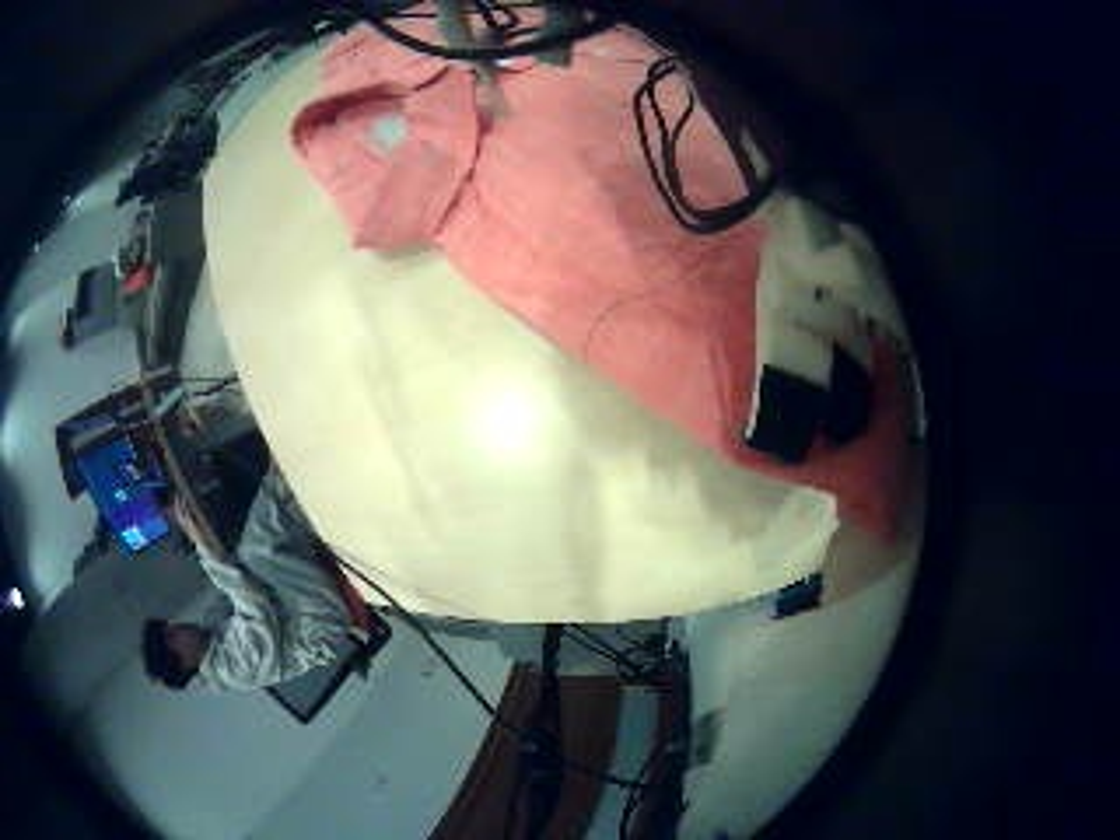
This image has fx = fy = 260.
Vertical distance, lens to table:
5.4 inches
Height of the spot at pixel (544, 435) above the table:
0.0 inches
